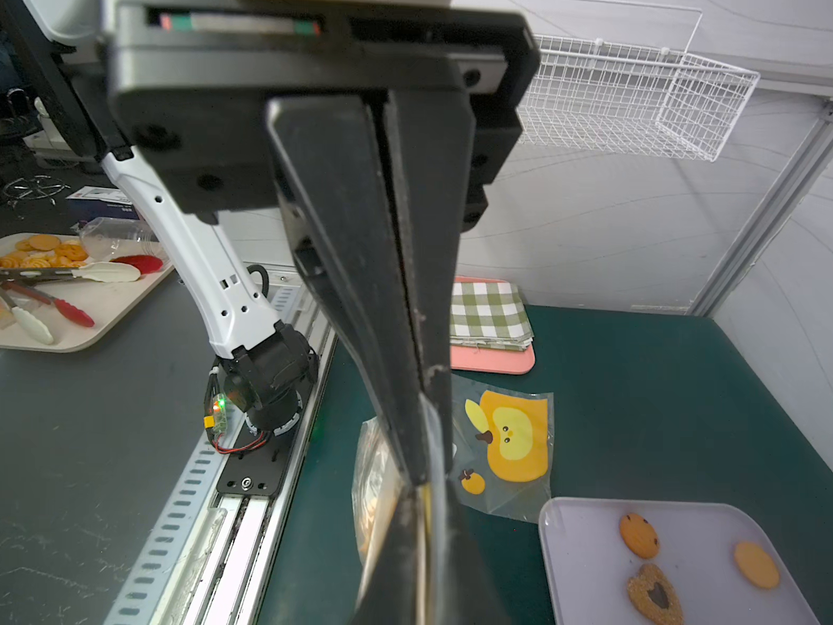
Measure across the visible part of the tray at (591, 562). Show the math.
Physical size ≈ 28.2 cm
Opposite edges: (545, 561), (781, 561)
Size in pixels = 781 - 545 = 236 px
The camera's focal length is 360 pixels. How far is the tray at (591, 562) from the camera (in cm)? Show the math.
Distance from the camera = focal length · physical size / size in pixels = 360 · 28.2 / 236 = 43.0 cm
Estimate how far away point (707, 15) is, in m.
0.476
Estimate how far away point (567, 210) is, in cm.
63.2
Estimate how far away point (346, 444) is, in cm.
47.0
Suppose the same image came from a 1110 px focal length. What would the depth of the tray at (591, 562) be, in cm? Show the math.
Distance from the camera = focal length · physical size / size in pixels = 1110 · 28.2 / 236 = 132.6 cm
